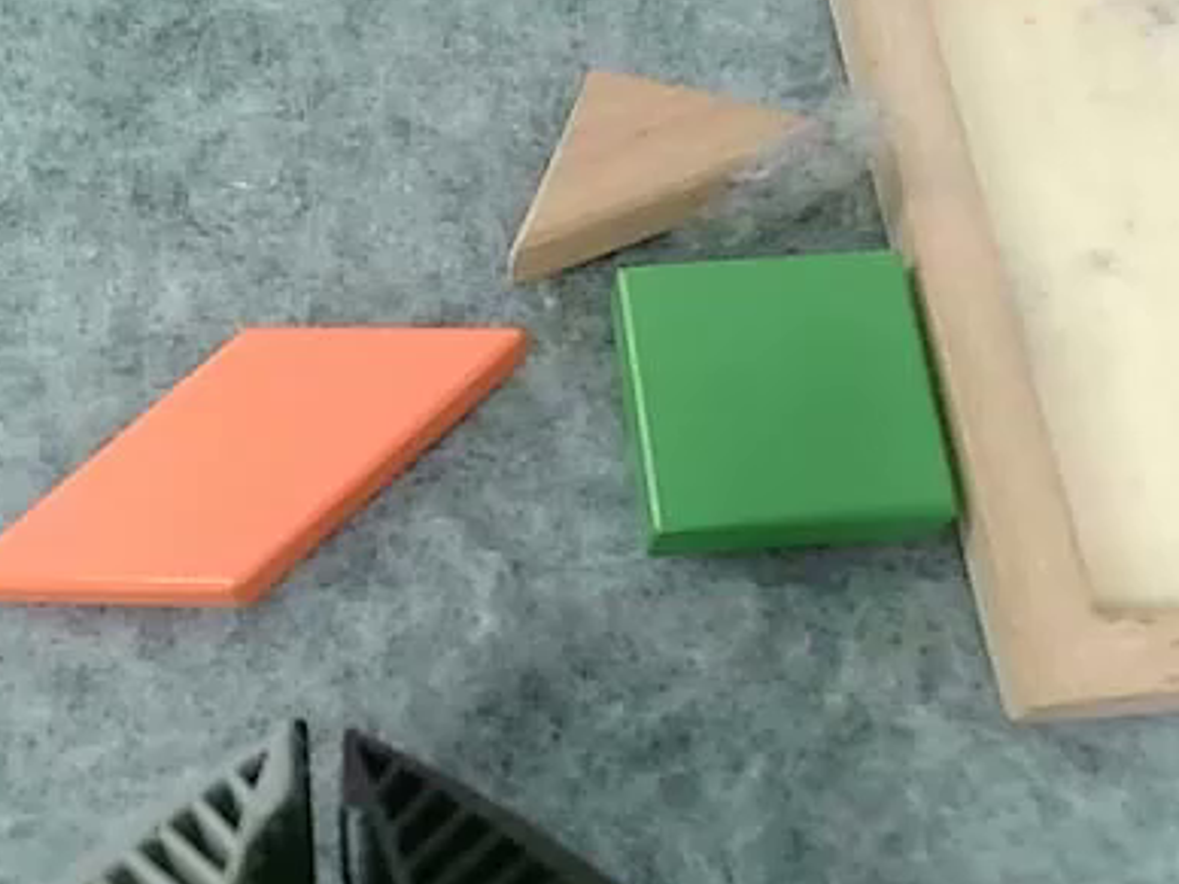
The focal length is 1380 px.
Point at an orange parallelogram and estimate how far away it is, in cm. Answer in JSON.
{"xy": [247, 463], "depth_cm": 15.8}
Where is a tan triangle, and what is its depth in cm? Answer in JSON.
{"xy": [636, 168], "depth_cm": 17.3}
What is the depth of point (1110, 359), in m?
0.161
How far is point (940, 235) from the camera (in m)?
0.167
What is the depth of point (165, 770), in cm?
15.2
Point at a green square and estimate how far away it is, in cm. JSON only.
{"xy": [785, 399], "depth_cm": 15.5}
